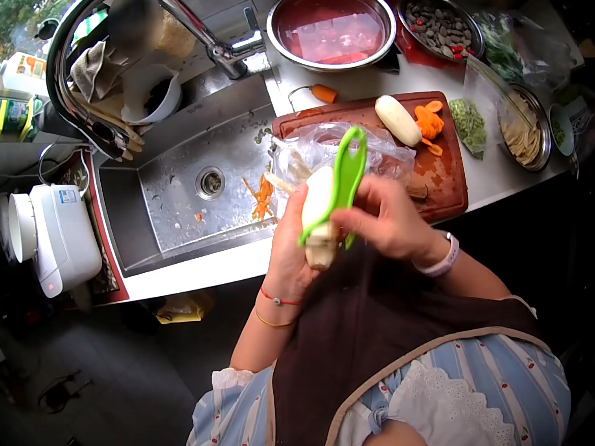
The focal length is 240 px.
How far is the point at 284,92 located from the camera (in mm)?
482

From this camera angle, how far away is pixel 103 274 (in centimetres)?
62.2

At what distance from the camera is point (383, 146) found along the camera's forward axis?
35.0 centimetres

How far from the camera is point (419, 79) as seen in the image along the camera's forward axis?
17.14 inches

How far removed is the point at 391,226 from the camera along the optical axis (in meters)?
0.21

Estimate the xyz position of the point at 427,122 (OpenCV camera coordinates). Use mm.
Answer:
(263, -202, 408)

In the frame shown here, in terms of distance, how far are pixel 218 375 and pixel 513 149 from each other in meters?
0.75

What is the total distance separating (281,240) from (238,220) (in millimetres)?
519

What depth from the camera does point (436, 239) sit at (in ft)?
0.74

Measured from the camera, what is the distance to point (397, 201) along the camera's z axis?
0.21 m

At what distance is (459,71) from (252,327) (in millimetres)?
703

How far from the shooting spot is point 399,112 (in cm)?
39.8

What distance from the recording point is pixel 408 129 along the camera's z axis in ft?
1.32

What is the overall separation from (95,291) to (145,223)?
0.34 meters

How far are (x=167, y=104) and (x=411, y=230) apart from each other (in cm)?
51.6

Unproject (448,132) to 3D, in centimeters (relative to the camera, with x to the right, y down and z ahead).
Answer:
(33.0, -19.5, 42.7)

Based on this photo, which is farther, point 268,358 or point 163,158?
point 163,158

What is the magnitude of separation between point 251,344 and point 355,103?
1.587 ft

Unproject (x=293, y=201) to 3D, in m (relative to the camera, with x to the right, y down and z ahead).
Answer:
(-0.005, -0.026, 0.291)
